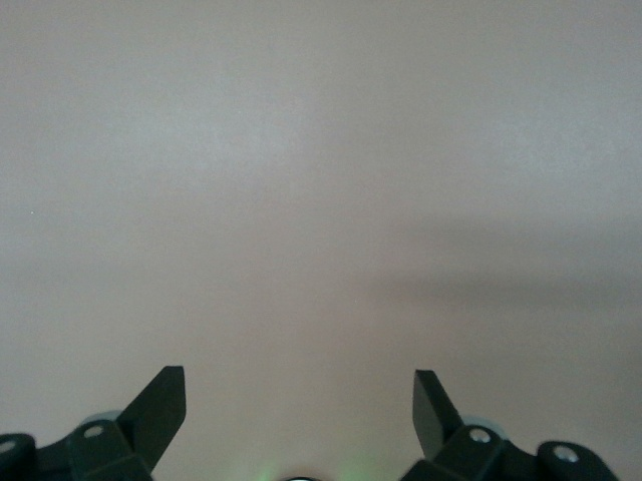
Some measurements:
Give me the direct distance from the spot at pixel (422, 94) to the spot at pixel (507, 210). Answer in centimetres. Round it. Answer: Approx. 22 cm
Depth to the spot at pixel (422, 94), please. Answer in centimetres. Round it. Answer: Approx. 58 cm
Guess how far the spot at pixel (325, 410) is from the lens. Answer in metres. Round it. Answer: Approx. 0.67 m
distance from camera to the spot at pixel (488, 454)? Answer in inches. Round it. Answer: Approx. 4 in
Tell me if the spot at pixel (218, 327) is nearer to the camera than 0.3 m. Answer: No
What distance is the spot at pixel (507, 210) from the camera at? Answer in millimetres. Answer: Approx. 597 mm
